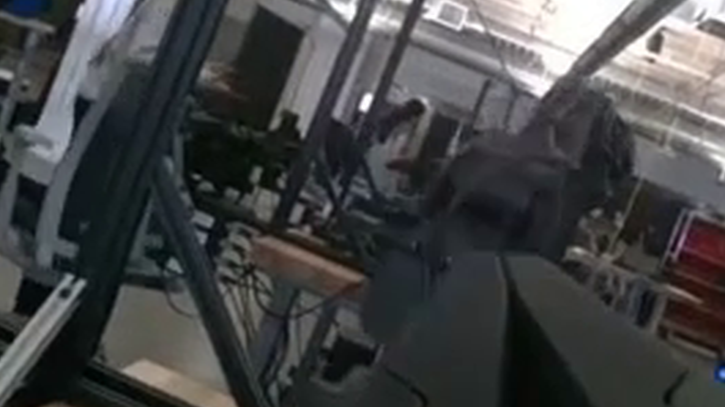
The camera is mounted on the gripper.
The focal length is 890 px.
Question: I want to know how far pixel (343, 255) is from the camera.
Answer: 77.9 inches

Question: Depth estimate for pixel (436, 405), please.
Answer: 2.7 inches

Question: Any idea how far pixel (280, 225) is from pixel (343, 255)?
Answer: 6.4 inches

